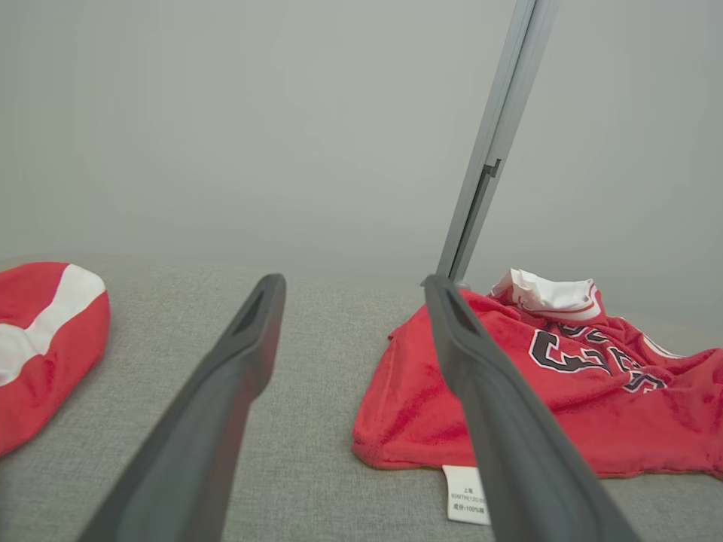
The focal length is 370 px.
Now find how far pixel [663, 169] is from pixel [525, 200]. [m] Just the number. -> 0.270
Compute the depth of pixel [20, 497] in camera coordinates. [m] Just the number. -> 0.181
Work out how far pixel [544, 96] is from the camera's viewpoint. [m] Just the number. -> 0.628
